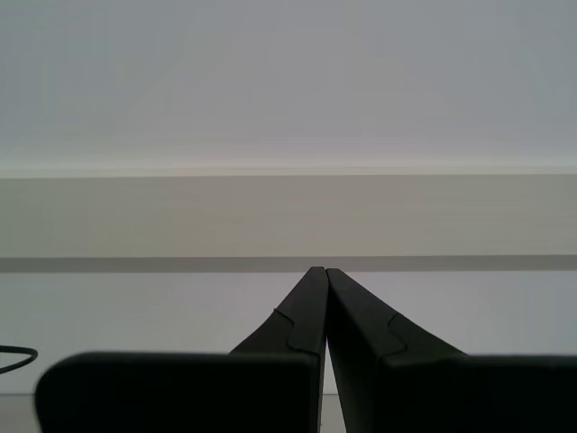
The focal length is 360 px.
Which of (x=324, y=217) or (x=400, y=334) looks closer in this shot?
(x=400, y=334)

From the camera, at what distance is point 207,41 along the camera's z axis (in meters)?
0.349

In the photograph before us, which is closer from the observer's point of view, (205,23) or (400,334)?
(400,334)

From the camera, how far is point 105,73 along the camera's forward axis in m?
0.362

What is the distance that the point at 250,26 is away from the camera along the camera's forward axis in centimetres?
34.4

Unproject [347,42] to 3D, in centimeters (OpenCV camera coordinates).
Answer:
(5.9, -17.0, 34.9)

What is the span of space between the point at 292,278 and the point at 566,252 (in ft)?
1.062

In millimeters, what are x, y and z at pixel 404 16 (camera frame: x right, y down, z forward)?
(112, -191, 340)

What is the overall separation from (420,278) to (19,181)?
475 mm

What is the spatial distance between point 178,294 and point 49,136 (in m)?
0.228

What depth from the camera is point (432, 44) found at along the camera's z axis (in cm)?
34.8

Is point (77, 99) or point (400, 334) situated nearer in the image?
point (400, 334)

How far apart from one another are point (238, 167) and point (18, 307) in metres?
0.326

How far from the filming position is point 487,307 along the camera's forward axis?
1.408 feet

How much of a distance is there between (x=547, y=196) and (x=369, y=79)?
0.239 m

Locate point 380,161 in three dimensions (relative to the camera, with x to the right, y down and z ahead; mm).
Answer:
(100, -57, 388)

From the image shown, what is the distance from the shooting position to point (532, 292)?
0.428 m

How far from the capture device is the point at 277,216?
401mm

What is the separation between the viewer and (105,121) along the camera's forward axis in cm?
37.9

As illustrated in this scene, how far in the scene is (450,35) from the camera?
345mm

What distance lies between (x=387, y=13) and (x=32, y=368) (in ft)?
1.906
